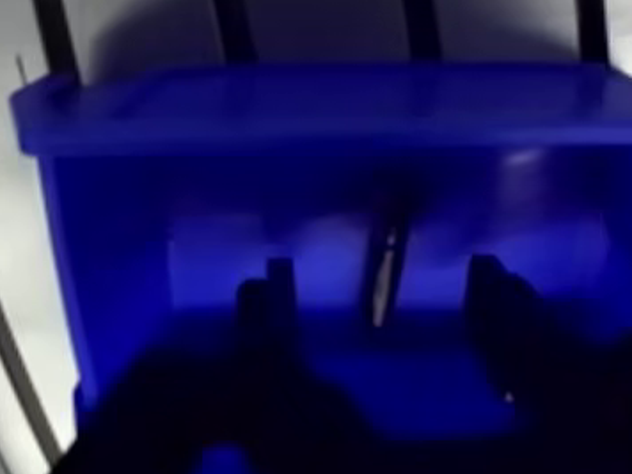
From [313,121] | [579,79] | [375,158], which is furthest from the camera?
[375,158]

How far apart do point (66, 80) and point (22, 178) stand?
38mm

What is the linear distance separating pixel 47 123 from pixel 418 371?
127 millimetres

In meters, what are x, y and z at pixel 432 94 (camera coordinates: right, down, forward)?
(0.024, -0.029, 0.136)

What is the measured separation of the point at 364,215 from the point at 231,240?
0.128ft

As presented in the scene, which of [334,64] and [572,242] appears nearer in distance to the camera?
[334,64]

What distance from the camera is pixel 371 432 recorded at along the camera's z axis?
0.333 feet

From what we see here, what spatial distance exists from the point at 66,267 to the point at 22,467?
0.415 feet

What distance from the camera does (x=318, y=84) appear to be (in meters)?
0.151

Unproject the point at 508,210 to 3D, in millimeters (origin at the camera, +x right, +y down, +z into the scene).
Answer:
(57, -8, 195)

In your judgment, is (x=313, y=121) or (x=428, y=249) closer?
(x=313, y=121)

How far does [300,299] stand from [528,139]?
0.355 feet

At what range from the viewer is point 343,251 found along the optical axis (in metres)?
0.200

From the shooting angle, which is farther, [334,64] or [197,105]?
[334,64]

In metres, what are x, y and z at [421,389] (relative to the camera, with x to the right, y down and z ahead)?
(0.030, 0.044, 0.190)

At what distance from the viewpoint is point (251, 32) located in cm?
17.6

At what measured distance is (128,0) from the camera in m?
0.171

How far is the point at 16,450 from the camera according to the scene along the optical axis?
23.5 cm

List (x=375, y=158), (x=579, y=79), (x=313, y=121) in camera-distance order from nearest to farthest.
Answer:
1. (x=313, y=121)
2. (x=579, y=79)
3. (x=375, y=158)

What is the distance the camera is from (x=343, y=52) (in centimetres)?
17.8

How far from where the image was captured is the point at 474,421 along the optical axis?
7.00 inches

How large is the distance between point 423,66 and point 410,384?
89mm

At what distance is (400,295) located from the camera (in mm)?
206
